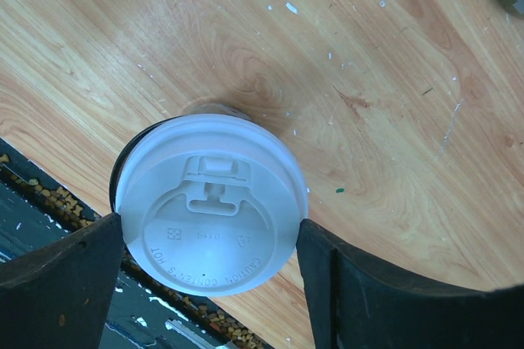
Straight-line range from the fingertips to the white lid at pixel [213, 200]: 1.5cm.
